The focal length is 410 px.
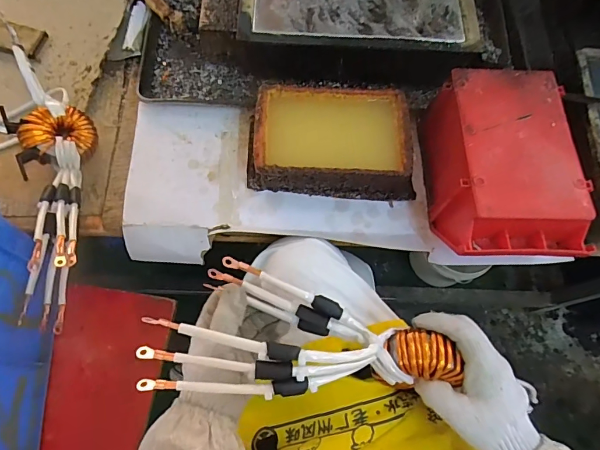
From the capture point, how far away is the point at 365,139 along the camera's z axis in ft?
1.927

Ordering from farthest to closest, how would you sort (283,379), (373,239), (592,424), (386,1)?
(592,424), (386,1), (373,239), (283,379)

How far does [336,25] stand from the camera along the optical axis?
57.9 cm

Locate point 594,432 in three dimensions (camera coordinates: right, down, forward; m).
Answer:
(0.875, 0.618, 1.240)

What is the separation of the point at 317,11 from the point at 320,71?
8.1 centimetres

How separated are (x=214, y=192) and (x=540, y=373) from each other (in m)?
1.192

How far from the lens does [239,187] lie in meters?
0.568

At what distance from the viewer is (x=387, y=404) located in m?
0.428

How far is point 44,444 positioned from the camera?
0.507 meters

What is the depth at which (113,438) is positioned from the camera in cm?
51.9

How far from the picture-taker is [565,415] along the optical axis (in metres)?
1.210

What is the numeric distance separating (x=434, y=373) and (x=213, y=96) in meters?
0.481

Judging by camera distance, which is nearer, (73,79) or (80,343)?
(80,343)

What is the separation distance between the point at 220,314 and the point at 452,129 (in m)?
0.354

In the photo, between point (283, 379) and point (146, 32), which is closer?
point (283, 379)

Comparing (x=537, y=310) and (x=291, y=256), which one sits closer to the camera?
(x=291, y=256)

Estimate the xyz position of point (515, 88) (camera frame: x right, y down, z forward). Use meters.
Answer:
(0.268, -0.170, 0.518)

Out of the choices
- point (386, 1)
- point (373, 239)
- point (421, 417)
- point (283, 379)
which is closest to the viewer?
point (283, 379)

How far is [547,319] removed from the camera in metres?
1.310

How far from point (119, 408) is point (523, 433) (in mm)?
465

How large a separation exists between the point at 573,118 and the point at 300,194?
1.304 ft

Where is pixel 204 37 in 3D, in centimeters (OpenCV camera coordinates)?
(-13.9, -27.6, 60.3)

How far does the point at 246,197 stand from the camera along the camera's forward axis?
1.846ft
